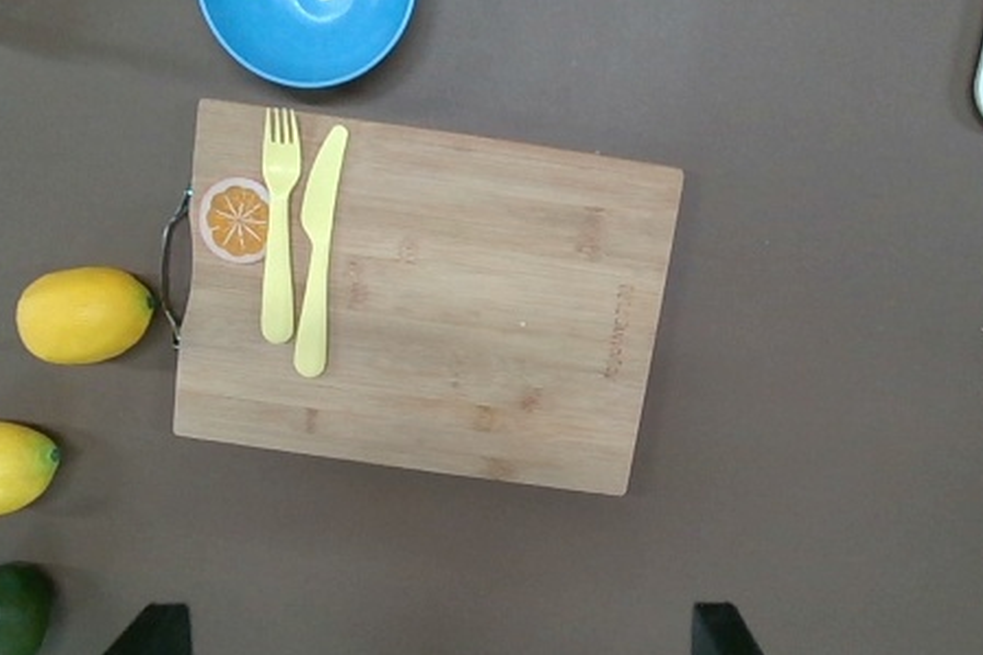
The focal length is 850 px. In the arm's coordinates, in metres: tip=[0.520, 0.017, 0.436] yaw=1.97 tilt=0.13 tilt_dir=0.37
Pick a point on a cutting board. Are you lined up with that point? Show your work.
Cutting board: pixel (498, 268)
Where the gripper would land: (484, 257)
Gap right in the image ≈ 0.010 m
Gap up in the image ≈ -0.008 m
Image right, in the arm's axes = (cos(yaw), sin(yaw)) = (cos(1.97), sin(1.97)) = (-0.389, 0.921)
Image up, in the arm's axes = (-sin(yaw), cos(yaw)) = (-0.921, -0.389)
Move = gap right · image right + gap up · image up = 0.010 · (-0.389, 0.921) + (-0.008) · (-0.921, -0.389) = (0.003, 0.012) m
Target = tip + move = (0.520, 0.017) + (0.003, 0.012) = (0.523, 0.029) m
Length of the move = √(0.003² + 0.012²) = 0.012 m
Lined up (within 0.02 m)? 0.012 < 0.02, so yes
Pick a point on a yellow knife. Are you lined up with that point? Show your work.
Yellow knife: pixel (318, 209)
Where the gripper would land: (484, 257)
Gap right in the image ≈ -0.111 m
Gap up in the image ≈ 0.036 m
Image right, in the arm's axes = (cos(yaw), sin(yaw)) = (cos(1.97), sin(1.97)) = (-0.389, 0.921)
Image up, in the arm's axes = (-sin(yaw), cos(yaw)) = (-0.921, -0.389)
Move = gap right · image right + gap up · image up = -0.111 · (-0.389, 0.921) + 0.036 · (-0.921, -0.389) = (0.010, -0.116) m
Target = tip + move = (0.520, 0.017) + (0.010, -0.116) = (0.530, -0.099) m
Length of the move = √(0.010² + (-0.116)²) = 0.116 m
Lined up (within 0.02 m)? 0.116 ≥ 0.02, so no
